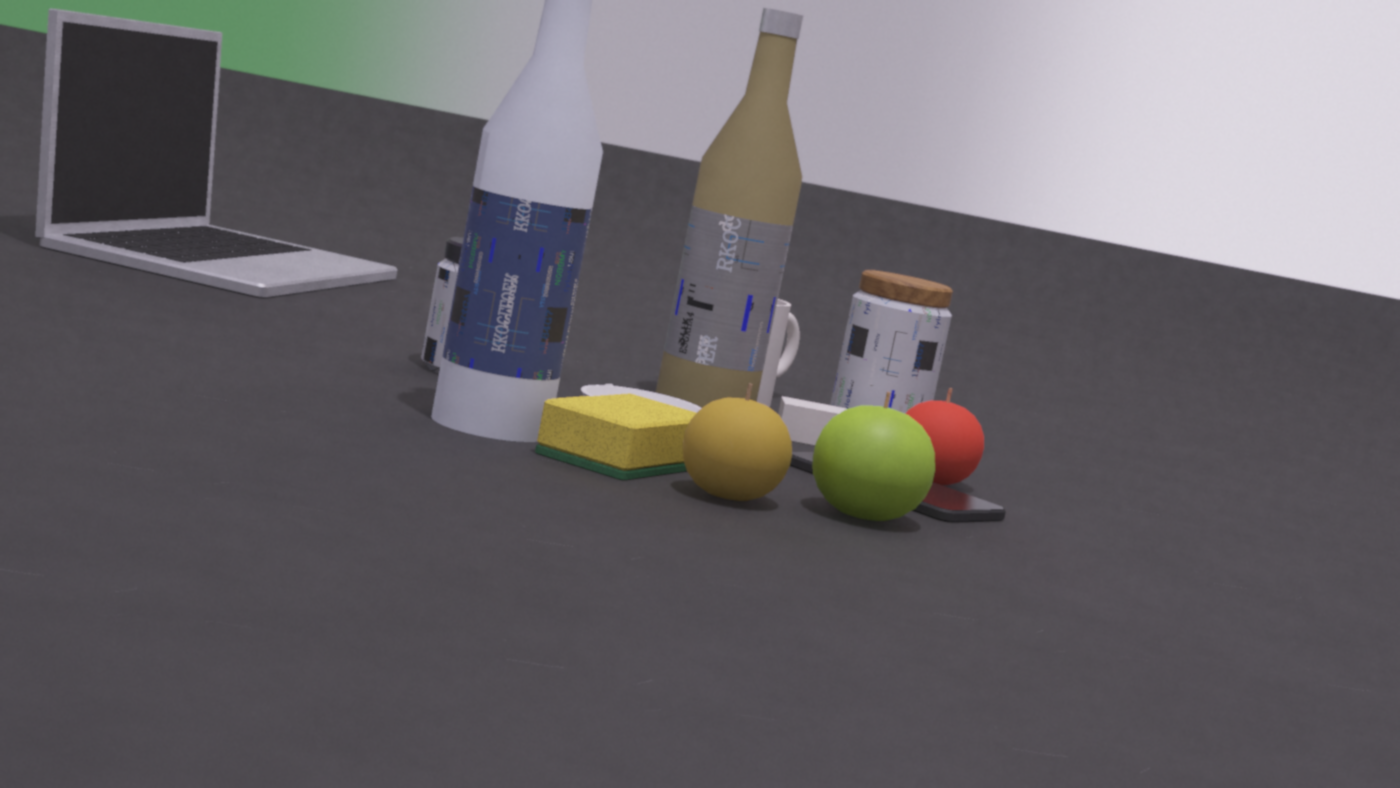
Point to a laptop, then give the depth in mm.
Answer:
[154, 163], 1889 mm

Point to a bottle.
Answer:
(738, 235)

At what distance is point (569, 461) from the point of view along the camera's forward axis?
4.156ft

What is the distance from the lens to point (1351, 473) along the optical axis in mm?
1955

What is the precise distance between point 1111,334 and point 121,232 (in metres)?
1.560

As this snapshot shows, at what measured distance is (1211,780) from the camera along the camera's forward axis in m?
0.875

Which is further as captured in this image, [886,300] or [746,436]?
[886,300]

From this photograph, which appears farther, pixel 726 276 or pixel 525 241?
pixel 726 276

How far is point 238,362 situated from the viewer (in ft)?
4.549

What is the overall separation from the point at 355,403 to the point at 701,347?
29.9 cm

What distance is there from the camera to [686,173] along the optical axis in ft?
16.675

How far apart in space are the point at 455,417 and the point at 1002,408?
75.3cm

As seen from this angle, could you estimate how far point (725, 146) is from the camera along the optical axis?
4.969 feet

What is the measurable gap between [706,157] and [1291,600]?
52.5 cm

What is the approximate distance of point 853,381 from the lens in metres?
1.563

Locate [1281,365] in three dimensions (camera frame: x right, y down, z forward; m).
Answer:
(0.833, -0.041, 2.989)

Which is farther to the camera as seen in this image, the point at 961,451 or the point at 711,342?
the point at 711,342

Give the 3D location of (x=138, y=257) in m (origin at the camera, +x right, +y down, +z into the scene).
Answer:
(-0.459, -0.112, 1.704)

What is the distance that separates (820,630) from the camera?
0.993 meters
